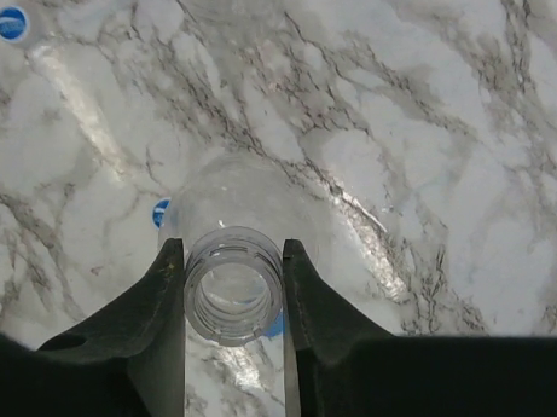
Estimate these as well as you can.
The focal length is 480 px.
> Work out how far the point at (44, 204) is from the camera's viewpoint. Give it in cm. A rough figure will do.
approx. 38 cm
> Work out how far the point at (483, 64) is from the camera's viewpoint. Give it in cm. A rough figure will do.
approx. 36 cm
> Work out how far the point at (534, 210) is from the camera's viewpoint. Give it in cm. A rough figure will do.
approx. 38 cm
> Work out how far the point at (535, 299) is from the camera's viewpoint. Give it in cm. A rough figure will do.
approx. 39 cm
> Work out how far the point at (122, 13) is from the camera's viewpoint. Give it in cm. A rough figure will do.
approx. 36 cm
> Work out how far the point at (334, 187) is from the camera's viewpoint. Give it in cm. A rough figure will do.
approx. 38 cm
